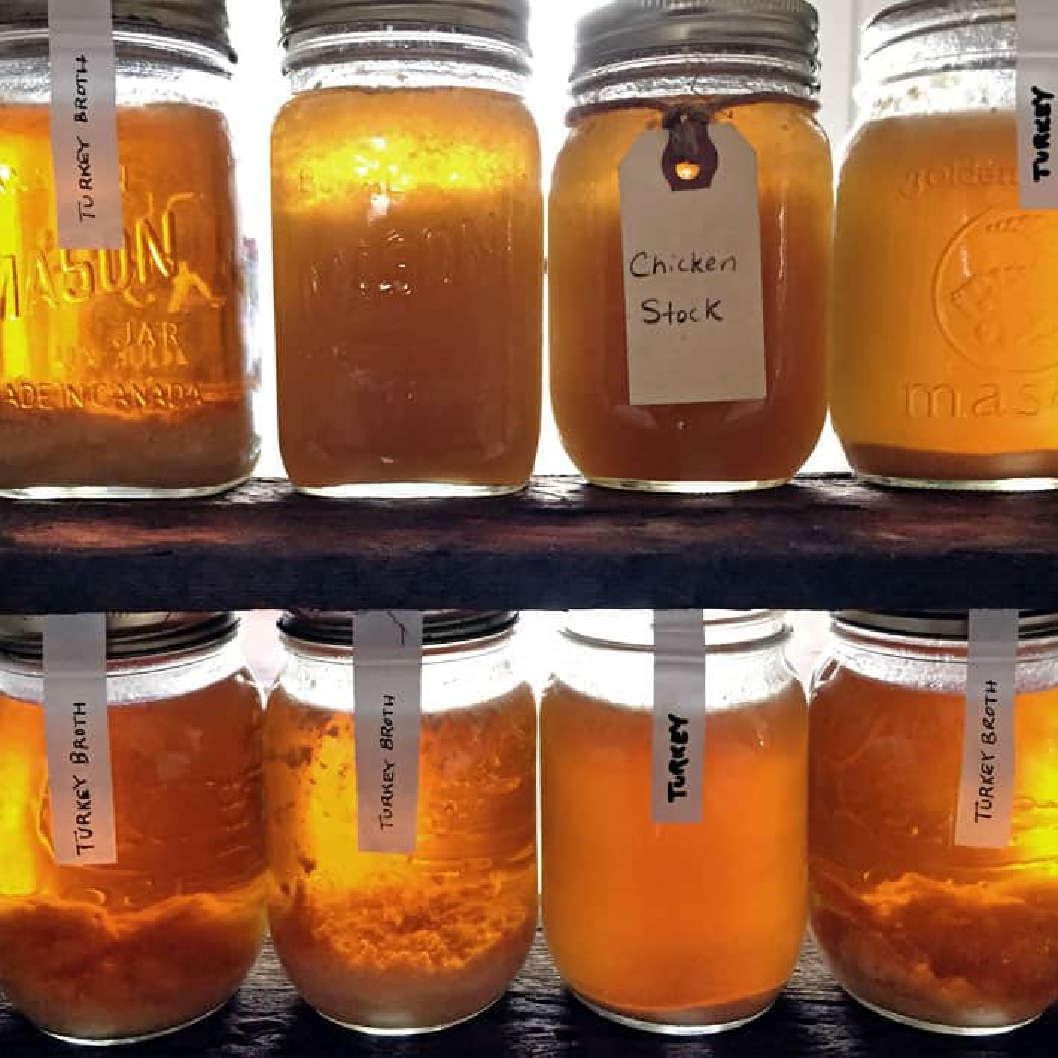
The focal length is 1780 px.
The true length of the glass mason jar at <675, 878>, not its pixel size, is 0.128 metres.
End to end, the paper tag at <693, 276> spans about 0.079 metres.
The glass mason jar at <675, 878> is roughly 0.079 metres across.
